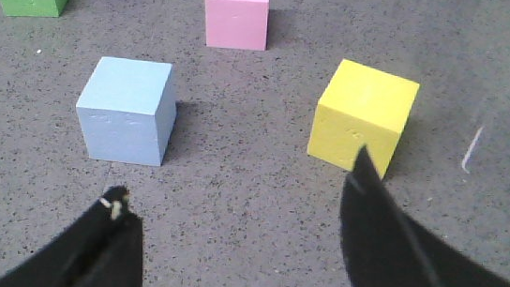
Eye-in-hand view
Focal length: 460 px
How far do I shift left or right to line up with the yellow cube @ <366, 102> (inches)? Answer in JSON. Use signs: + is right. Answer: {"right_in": 3.8}
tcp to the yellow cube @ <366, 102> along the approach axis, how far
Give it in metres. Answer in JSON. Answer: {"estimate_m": 0.220}
